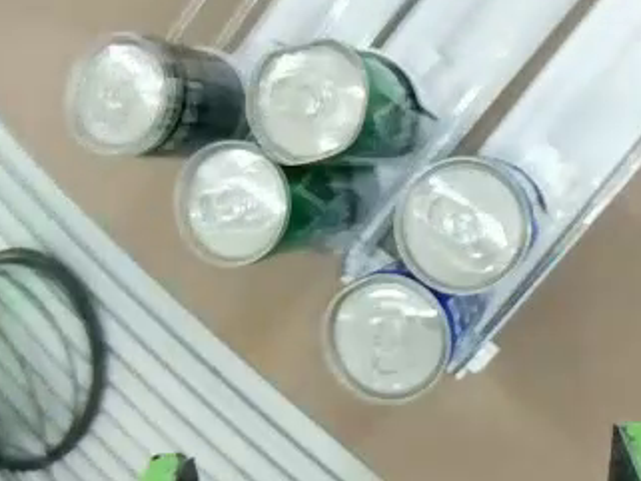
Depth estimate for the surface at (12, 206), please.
27.6 in
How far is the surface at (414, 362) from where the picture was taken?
10.8 in
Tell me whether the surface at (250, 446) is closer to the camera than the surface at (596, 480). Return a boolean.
false
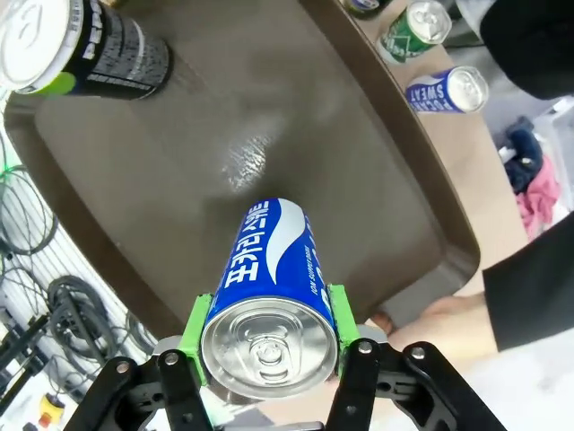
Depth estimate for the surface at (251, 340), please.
4.8 in
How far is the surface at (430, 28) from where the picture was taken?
10.4 in
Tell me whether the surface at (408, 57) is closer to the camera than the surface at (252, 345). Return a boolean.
false
